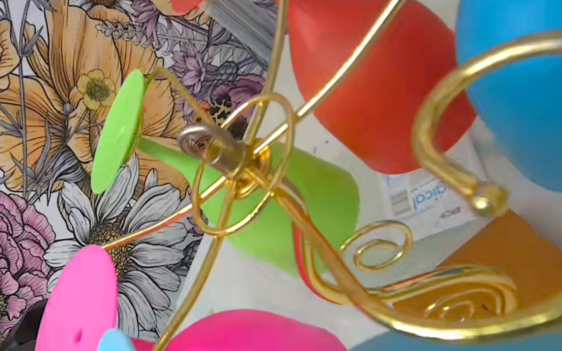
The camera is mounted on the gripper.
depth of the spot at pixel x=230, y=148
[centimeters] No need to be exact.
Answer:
Depth: 18 cm.
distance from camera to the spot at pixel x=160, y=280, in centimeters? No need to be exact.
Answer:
Close to 75 cm.
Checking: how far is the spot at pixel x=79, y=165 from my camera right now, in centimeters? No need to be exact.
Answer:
The spot at pixel x=79, y=165 sits about 67 cm away.
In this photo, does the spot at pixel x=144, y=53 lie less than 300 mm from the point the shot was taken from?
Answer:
no
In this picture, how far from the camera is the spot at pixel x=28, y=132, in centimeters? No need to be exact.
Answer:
About 61 cm from the camera.
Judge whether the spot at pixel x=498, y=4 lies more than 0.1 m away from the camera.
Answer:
yes
